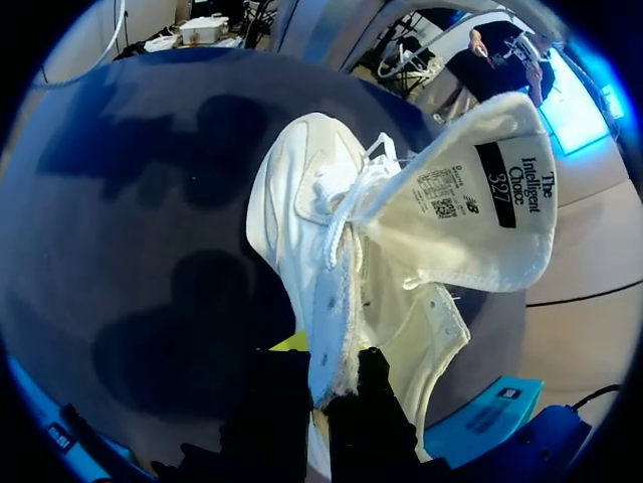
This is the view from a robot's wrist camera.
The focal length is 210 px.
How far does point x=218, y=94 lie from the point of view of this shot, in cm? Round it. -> Approximately 21 centimeters.
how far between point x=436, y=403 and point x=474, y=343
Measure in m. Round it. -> roughly 0.14 meters
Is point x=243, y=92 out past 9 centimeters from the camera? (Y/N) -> Y
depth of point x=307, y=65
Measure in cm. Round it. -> 28 centimeters or so.
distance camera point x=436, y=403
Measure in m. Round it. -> Roughly 0.24 meters from the viewpoint.
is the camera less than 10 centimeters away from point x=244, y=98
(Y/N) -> N
